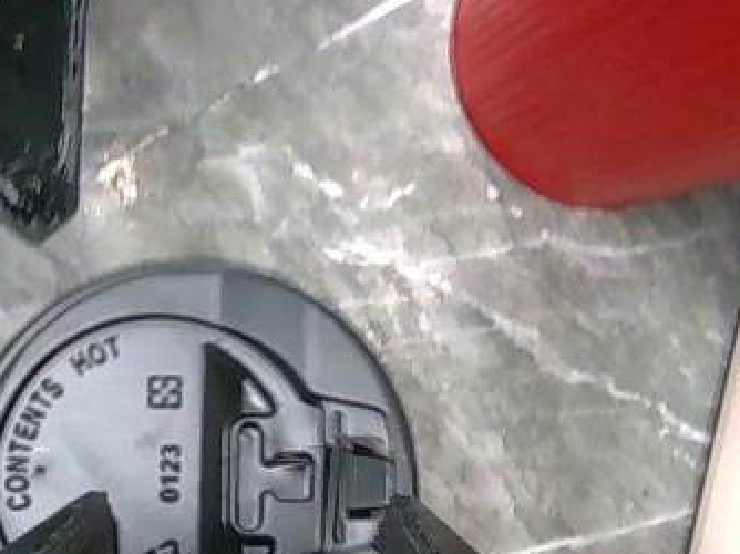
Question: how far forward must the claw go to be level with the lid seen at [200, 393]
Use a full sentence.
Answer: Measured along the approach axis, the fingertips are short of the lid seen at [200, 393] by 15 millimeters.

